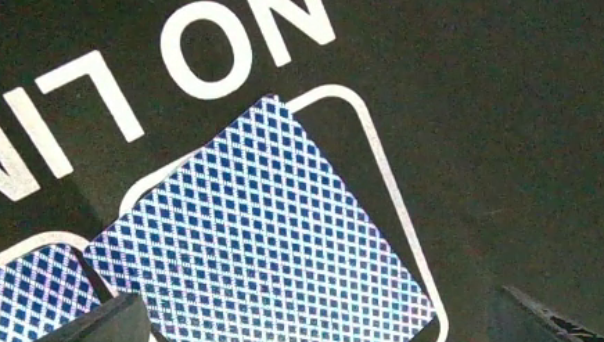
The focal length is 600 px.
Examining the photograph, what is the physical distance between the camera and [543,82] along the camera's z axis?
182 millimetres

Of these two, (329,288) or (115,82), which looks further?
(329,288)

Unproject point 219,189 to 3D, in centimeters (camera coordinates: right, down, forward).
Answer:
(-2.1, 0.5, 15.3)

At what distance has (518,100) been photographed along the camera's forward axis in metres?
0.180

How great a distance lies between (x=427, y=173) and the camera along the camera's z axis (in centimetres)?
17.4

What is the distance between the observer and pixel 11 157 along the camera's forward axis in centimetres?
13.6

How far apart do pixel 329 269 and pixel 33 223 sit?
3.04 inches

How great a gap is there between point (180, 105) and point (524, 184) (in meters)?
0.109

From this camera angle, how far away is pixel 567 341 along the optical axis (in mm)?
99

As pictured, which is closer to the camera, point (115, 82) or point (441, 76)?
point (115, 82)

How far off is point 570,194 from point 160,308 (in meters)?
0.135

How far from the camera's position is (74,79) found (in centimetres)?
13.8

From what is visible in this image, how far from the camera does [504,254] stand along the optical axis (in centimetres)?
18.9

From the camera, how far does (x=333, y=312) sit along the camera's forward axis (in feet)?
0.561

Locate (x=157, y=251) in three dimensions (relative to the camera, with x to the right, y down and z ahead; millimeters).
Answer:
(-37, 21, 151)

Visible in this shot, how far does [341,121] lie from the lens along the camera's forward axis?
16.1 cm

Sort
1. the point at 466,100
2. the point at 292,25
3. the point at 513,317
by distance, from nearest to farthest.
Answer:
the point at 513,317 < the point at 292,25 < the point at 466,100

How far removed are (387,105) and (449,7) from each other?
0.032 meters

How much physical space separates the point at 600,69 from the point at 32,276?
0.175 m

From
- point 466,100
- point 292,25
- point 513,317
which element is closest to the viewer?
point 513,317

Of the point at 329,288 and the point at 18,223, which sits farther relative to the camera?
the point at 329,288

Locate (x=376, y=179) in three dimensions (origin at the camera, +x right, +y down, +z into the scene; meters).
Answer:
(0.021, 0.003, 0.168)
